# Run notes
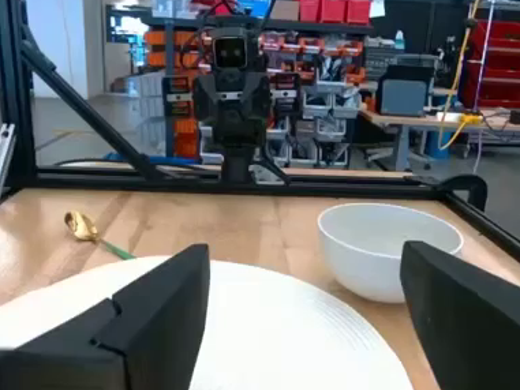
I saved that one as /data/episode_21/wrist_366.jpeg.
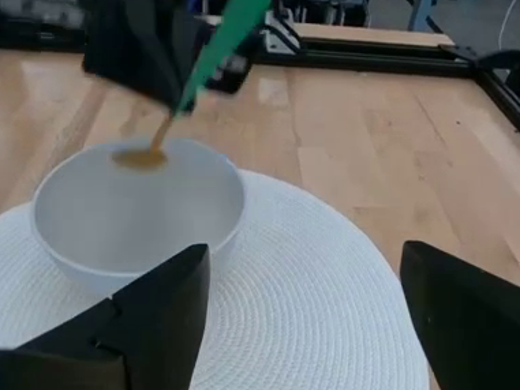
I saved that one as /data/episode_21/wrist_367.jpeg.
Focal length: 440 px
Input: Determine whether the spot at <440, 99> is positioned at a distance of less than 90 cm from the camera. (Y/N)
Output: Y
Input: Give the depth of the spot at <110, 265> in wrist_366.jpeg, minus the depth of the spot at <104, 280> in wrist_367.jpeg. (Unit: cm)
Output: 22 cm
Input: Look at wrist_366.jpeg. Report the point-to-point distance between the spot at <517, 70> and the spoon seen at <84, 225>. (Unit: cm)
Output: about 424 cm
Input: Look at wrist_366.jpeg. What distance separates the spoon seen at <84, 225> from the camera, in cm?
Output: about 56 cm
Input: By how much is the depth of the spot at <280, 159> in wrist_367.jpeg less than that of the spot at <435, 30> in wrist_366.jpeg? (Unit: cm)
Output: 365 cm
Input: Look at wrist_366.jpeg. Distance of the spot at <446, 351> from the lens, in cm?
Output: about 8 cm
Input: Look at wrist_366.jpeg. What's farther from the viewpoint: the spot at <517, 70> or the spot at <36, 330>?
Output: the spot at <517, 70>
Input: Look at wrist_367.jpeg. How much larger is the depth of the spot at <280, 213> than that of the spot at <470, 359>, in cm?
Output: about 33 cm
